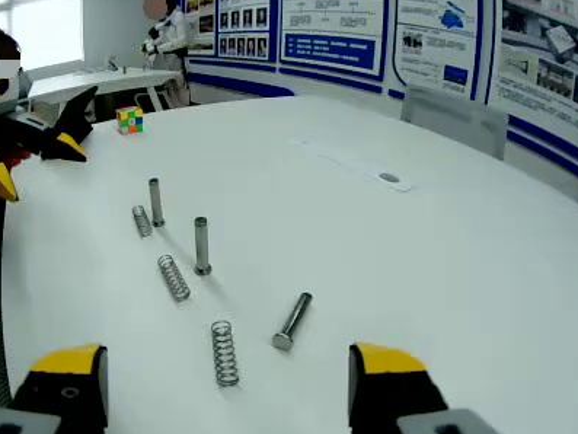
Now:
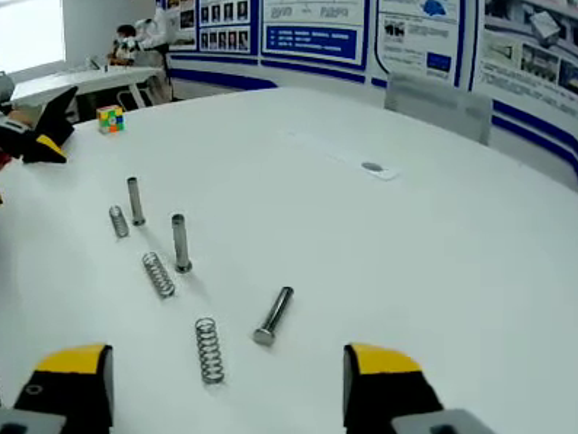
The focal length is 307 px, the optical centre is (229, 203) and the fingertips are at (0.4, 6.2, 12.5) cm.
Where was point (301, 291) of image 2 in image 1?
[318, 297]
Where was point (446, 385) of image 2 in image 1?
[452, 389]
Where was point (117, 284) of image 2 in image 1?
[131, 285]
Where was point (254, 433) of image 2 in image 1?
out of view
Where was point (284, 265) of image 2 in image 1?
[302, 271]
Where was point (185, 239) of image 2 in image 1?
[206, 242]
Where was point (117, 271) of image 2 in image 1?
[132, 272]
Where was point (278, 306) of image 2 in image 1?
[297, 312]
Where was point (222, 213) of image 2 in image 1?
[240, 218]
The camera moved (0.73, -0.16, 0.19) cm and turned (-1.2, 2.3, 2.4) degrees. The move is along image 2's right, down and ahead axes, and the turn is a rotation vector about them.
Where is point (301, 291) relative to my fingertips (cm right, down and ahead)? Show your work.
Same point in image 1: (318, 297)
Lens distortion: small
With the camera's turn undone = (318, 297) rotated by (1.2, -2.3, -2.4) degrees = (308, 286)
Parallax in x = 308 - 301 = 7 px, too small to triangulate
Depth ≈ 26.3 cm
Right of the camera ≈ 6.4 cm
Down from the camera ≈ 8.0 cm
From the fingertips = (right, down, depth) - fingertips = (6.4, 8.0, 26.3) - (0.4, 6.2, 12.5) = (6.0, 1.8, 13.8) cm
Is that point where the fingertips would close? no
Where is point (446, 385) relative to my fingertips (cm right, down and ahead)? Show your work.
Same point in image 1: (452, 389)
Lens distortion: too large to triangulate
Depth ≈ 16.1 cm
Right of the camera ≈ 16.7 cm
Down from the camera ≈ 14.1 cm
From the fingertips = (right, down, depth) - fingertips = (16.7, 14.1, 16.1) - (0.4, 6.2, 12.5) = (16.3, 7.9, 3.6) cm
Is that point where the fingertips would close? no
